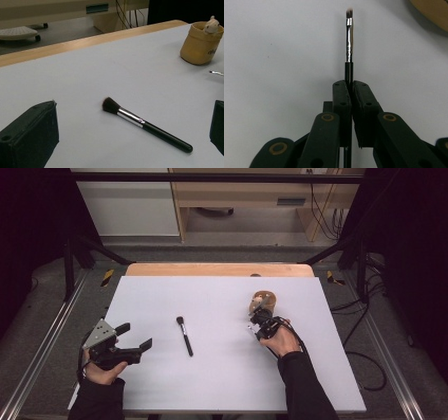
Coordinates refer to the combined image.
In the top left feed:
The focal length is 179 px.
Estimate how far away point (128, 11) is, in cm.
167.2
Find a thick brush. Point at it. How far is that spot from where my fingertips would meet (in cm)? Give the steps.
Where the fingertips would meet: at (131, 110), depth ≈ 11.4 cm
Thick brush: at (144, 124), depth ≈ 26.5 cm
Ahead = object depth - fingertip depth = 26.5 - 11.4 = 15.1 cm
Right of the fingertips ≈ 3.3 cm
Down from the fingertips ≈ 3.1 cm
Total distance = sqrt(ahead^2 + right^2 + down^2) = sqrt(15.1^2 + 3.3^2 + 3.1^2) = 15.8 cm
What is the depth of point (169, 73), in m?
0.39
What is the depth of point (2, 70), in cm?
36.5
